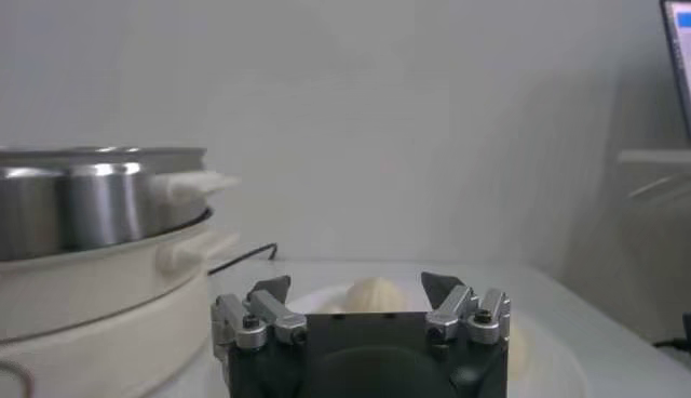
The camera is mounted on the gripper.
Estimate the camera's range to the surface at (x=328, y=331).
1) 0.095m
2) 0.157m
2
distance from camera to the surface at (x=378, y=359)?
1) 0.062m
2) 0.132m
2
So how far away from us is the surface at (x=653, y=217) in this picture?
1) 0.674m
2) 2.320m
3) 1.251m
1
